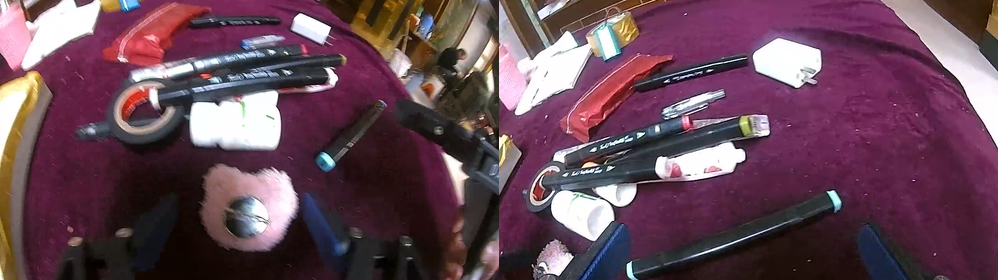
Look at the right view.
In this image, the depth of the white plug near (786,61) is roughly twenty-six centimetres.
The real-world length of the white plug near (786,61) comes to approximately seven centimetres.
